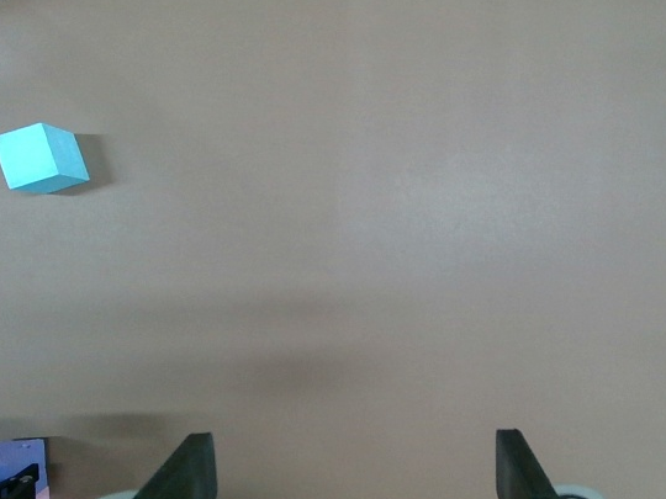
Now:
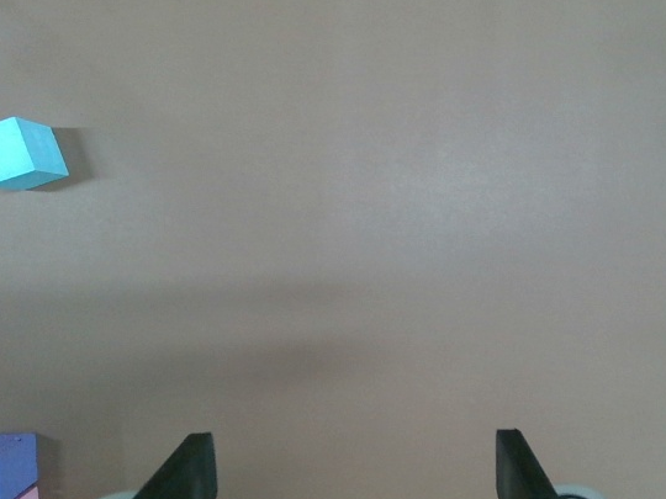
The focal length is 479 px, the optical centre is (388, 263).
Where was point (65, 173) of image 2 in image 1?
[86, 177]
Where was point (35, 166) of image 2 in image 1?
[58, 171]
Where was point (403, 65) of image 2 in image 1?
[416, 78]
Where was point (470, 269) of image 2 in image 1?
[478, 276]
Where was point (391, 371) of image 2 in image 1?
[400, 376]
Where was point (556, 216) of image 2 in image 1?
[563, 226]
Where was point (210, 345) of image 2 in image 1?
[222, 348]
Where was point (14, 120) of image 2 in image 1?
[40, 125]
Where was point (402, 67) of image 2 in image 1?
[415, 80]
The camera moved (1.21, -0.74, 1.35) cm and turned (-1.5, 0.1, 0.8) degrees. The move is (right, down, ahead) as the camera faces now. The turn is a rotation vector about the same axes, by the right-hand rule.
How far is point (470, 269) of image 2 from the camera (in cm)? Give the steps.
In image 1: (478, 276)
Lens distortion: small
Corrected for the turn = (478, 276) rotated by (1.5, -0.1, -0.8) degrees = (477, 262)
Parallax in x = 477 - 470 = 7 px, too small to triangulate
Depth ≈ 59.2 cm
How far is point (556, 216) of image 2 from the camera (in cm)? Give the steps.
In image 1: (563, 226)
Lens distortion: small
Corrected for the turn = (563, 226) rotated by (1.5, -0.1, -0.8) degrees = (562, 211)
Parallax in x = 562 - 556 = 6 px, too small to triangulate
Depth ≈ 59.0 cm
